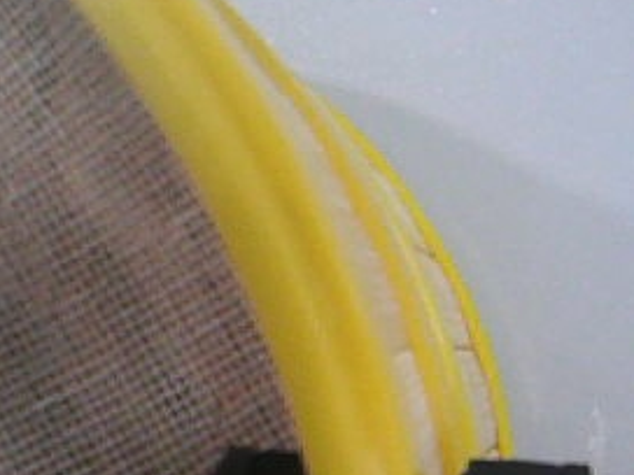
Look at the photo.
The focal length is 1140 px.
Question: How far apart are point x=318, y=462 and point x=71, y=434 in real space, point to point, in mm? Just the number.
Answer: 73

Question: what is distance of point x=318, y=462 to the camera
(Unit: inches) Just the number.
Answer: 3

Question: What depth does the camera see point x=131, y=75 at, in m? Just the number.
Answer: 0.09

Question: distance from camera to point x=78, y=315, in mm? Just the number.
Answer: 152

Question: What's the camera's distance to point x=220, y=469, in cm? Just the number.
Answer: 11

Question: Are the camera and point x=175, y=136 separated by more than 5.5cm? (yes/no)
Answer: yes

